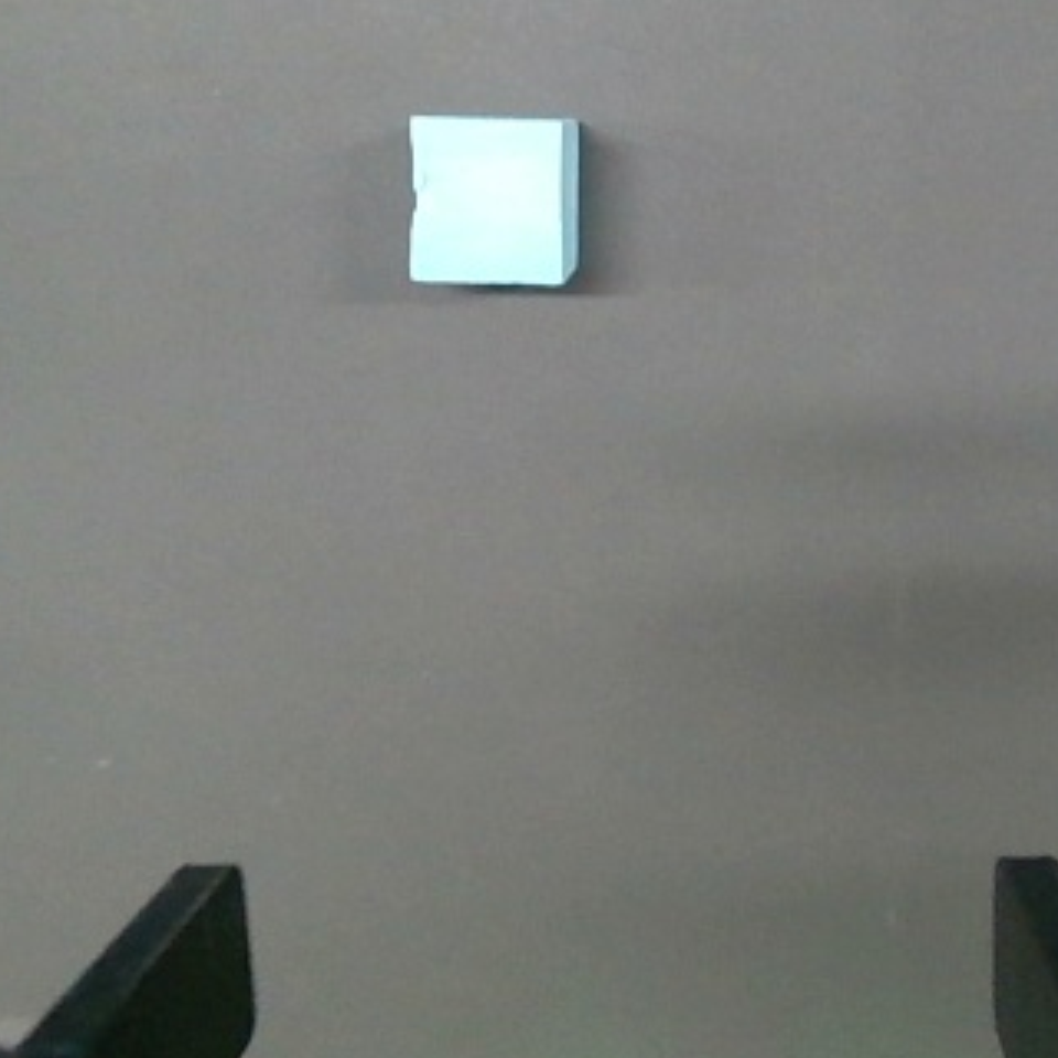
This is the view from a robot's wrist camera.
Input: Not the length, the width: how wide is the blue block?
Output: ~0.060 m.
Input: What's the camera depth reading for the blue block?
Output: ~0.487 m.
